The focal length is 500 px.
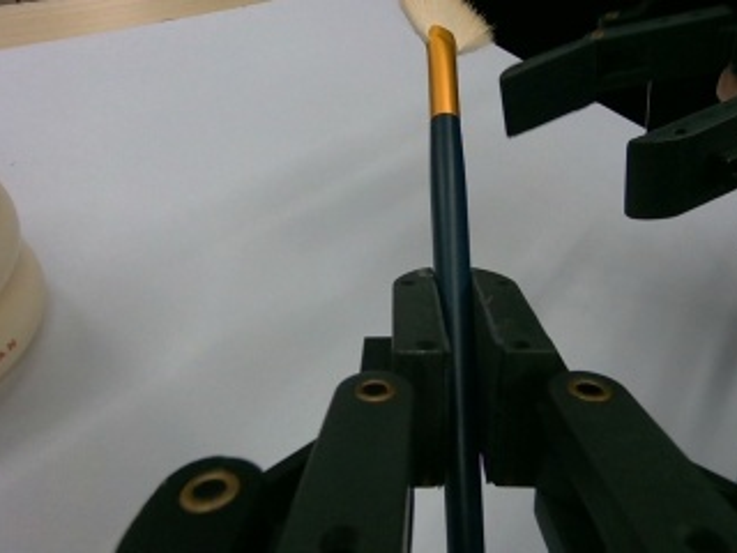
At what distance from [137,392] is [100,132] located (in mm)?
176

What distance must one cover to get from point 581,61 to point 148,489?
222 mm

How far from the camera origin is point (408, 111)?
39.5 centimetres

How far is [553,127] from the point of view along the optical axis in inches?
16.91

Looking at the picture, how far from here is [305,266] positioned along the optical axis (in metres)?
0.27

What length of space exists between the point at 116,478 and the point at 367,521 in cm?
17.0

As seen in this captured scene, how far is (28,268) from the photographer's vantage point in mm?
203

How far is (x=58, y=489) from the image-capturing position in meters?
0.18

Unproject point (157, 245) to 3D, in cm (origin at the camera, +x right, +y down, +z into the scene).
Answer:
(-10.4, -1.6, 25.8)

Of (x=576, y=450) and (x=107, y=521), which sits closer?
(x=576, y=450)

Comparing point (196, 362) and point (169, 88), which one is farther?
point (169, 88)

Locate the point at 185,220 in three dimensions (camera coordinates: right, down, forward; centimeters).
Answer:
(-9.6, -3.0, 27.3)

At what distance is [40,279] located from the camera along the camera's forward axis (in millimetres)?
212

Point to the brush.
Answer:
(445,173)

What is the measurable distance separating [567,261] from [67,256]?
0.28 metres

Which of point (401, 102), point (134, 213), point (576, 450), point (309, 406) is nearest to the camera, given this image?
point (576, 450)

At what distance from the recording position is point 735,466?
23.7 centimetres

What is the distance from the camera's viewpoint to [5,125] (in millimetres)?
292
